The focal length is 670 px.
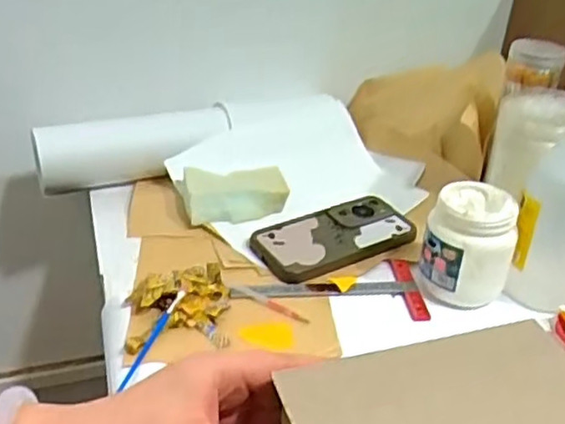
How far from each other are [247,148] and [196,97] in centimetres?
8.3

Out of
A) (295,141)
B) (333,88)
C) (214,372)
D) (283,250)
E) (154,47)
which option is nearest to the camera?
(214,372)

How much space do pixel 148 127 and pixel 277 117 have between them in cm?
14.6

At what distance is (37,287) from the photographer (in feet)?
2.89

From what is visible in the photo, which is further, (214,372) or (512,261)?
(512,261)

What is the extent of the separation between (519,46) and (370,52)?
24.3cm

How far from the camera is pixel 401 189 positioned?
767mm

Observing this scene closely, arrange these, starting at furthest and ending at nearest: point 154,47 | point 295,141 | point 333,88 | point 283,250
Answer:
1. point 333,88
2. point 295,141
3. point 283,250
4. point 154,47

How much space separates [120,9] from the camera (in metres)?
0.43

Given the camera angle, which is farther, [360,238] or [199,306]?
[360,238]

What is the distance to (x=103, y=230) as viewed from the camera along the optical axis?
2.290ft

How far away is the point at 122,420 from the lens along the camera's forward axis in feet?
1.14

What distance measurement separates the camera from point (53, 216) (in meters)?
0.81

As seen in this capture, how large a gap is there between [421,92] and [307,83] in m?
0.15

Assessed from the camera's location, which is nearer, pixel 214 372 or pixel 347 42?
pixel 214 372

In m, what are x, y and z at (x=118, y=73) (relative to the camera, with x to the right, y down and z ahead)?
(-0.145, -0.124, 0.602)

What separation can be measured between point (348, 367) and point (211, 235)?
0.34 m

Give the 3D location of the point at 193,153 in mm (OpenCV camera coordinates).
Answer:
(-100, -66, 759)

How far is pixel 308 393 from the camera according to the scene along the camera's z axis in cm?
34.2

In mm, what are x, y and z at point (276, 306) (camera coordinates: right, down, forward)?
(-5, 82, 583)

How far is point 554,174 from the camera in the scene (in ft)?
1.80

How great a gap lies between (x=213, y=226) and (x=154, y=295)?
0.470 ft

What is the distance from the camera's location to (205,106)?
81.2 centimetres
